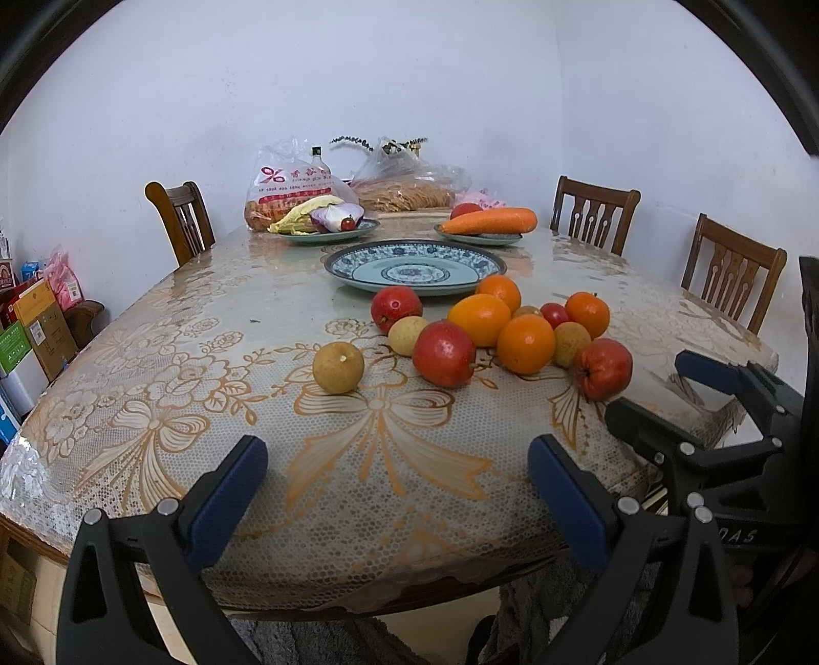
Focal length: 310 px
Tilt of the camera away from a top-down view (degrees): 62
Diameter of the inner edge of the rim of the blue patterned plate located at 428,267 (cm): 16.2
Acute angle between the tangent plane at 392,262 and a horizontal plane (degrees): 5
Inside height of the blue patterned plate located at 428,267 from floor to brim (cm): 1.5
